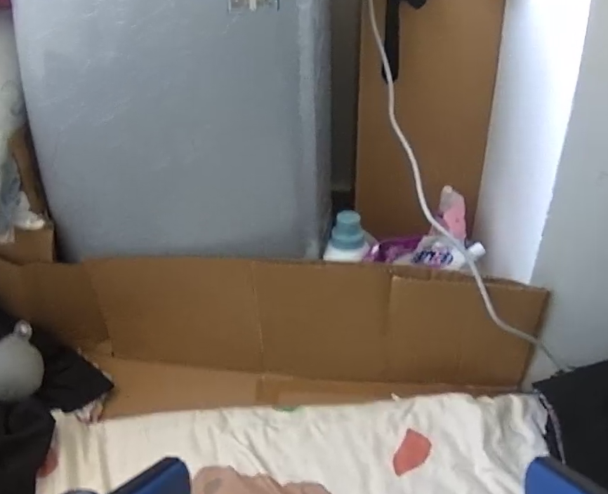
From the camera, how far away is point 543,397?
0.630 meters

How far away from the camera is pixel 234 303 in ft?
2.571

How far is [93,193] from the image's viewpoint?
0.752m

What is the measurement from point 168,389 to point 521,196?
63.9cm

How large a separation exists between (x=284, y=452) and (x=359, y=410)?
0.439ft

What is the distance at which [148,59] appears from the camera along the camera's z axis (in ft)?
2.089

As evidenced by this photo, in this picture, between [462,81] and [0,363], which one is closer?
[0,363]

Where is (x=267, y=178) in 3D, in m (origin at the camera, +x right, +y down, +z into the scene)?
(-0.053, -0.097, 0.724)

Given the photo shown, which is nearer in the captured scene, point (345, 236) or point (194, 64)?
point (194, 64)

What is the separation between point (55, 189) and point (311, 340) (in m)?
0.478

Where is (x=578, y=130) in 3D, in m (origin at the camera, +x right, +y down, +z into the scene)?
(0.325, -0.154, 0.551)

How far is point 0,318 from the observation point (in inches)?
31.32

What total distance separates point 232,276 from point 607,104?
0.566 m

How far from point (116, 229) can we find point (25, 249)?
0.163 metres

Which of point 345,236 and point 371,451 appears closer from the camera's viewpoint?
point 371,451

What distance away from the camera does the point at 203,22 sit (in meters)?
0.607

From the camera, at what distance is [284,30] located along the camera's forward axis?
618 millimetres

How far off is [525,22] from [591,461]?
630 millimetres

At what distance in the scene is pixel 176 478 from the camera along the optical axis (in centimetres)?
12.1

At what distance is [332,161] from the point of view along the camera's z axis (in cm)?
95.9

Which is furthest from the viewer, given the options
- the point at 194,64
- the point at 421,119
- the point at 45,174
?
the point at 421,119

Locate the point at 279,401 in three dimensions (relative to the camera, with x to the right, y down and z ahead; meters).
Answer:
(-0.042, 0.241, 0.785)

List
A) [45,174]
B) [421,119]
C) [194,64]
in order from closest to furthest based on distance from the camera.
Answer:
[194,64] < [45,174] < [421,119]
